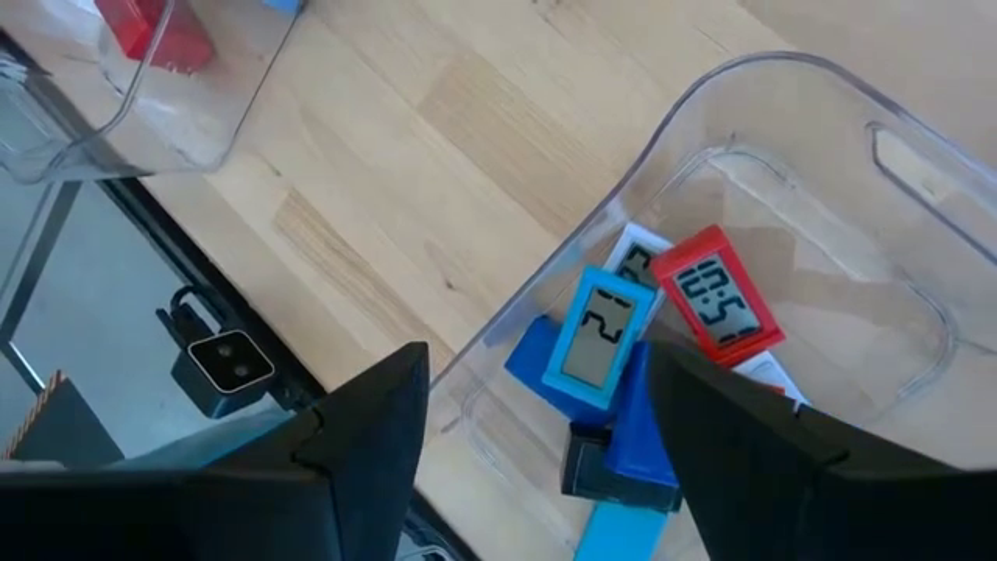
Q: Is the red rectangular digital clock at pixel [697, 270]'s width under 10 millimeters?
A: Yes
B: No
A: B
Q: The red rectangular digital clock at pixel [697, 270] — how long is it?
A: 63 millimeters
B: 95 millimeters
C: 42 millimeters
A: A
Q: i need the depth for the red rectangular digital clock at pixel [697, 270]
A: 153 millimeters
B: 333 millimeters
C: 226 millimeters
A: C
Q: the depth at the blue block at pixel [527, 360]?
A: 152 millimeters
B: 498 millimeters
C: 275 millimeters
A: C
